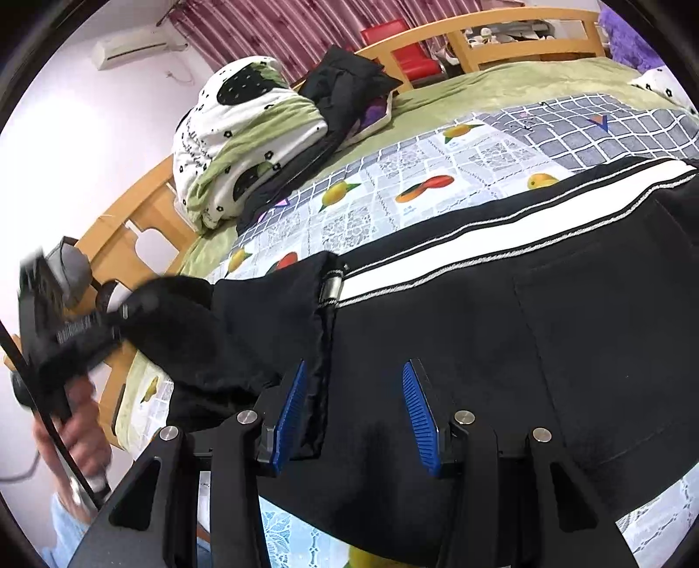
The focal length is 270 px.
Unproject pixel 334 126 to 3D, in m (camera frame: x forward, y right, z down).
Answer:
(0.603, -0.054, -0.449)

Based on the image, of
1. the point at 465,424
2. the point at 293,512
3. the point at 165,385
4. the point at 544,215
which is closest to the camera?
the point at 465,424

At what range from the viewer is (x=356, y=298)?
0.863 feet

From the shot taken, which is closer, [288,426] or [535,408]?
[288,426]

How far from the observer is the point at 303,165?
0.633 meters

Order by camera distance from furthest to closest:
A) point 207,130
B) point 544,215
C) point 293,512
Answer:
point 207,130
point 544,215
point 293,512

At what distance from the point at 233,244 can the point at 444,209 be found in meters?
0.559

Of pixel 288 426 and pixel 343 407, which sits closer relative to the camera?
pixel 288 426

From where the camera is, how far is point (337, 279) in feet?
0.957

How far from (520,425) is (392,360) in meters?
0.107

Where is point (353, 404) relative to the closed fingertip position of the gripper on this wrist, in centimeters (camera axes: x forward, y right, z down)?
(6.5, -0.2, 4.5)

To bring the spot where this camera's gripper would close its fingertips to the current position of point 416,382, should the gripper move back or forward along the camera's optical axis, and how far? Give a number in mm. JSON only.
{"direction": "back", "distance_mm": 32}

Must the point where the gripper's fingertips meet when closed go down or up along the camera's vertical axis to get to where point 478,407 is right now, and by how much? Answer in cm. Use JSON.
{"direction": "down", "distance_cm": 3.2}

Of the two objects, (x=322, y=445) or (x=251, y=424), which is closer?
(x=251, y=424)

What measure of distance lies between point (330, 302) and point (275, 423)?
20.0 centimetres

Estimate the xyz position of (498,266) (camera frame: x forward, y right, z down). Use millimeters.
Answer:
(193, 114, -25)

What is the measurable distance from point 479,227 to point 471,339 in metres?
0.113

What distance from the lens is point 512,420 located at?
127 millimetres

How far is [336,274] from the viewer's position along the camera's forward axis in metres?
0.292

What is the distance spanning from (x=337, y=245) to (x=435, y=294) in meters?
0.181

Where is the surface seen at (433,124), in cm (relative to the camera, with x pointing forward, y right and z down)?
(49.4, 17.5, -38.6)

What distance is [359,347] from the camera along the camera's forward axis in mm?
224

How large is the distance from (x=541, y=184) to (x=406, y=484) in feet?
1.037

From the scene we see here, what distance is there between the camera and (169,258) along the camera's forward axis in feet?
2.747

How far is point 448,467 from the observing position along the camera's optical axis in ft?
0.202

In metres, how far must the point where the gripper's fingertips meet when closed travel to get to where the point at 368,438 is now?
0.076

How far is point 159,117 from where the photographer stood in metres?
1.301
